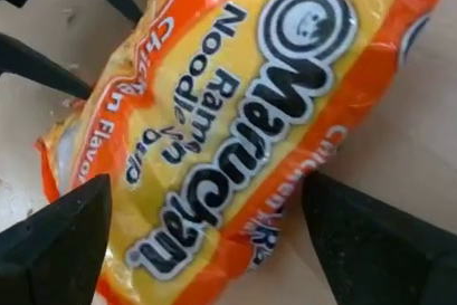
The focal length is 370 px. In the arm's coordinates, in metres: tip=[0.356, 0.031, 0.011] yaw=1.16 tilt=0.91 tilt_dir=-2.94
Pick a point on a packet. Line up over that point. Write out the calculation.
Packet: pixel (248, 73)
Going straight down, the gripper lands at: (211, 190)
Error right in the image ≈ 0.023 m
Error up in the image ≈ 0.024 m
Image right, in the arm's axes = (cos(yaw), sin(yaw)) = (cos(1.16), sin(1.16)) = (0.399, 0.917)
Image up, in the arm's axes = (-sin(yaw), cos(yaw)) = (-0.917, 0.399)
Move = error right × image right + error up × image up = 0.023 × (0.399, 0.917) + 0.024 × (-0.917, 0.399) = (-0.013, 0.031) m
New position = tip + move = (0.356, 0.031) + (-0.013, 0.031) = (0.343, 0.062) m
Length of the move = √((-0.013)² + 0.031²) = 0.034 m
Lined up already (within 0.02 m)? 0.034 ≥ 0.02, so no
